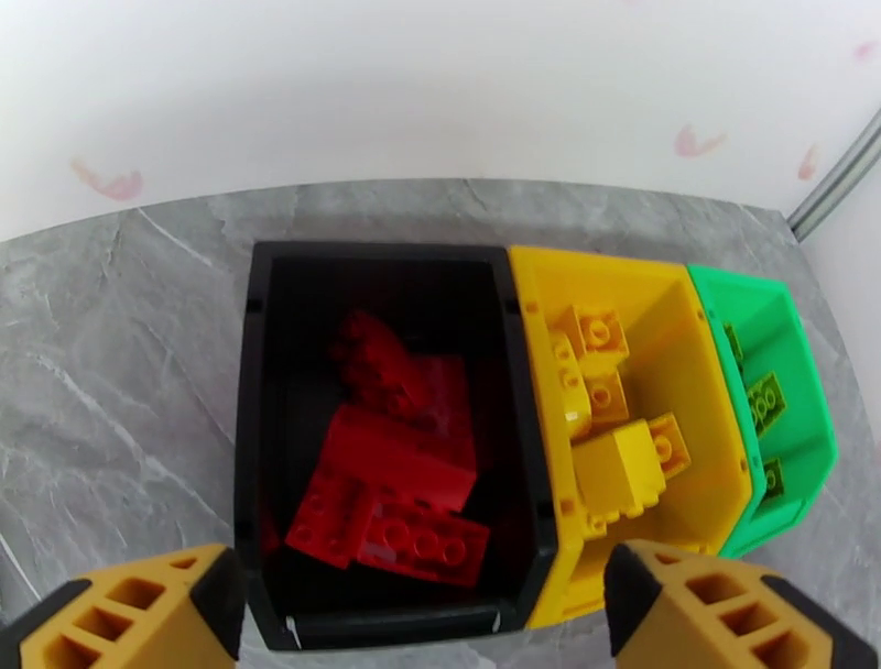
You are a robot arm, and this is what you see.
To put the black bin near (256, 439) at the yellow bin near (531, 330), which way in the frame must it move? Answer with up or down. up
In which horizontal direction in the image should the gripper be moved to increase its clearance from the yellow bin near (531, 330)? left
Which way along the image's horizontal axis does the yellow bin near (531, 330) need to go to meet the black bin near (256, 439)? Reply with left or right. left
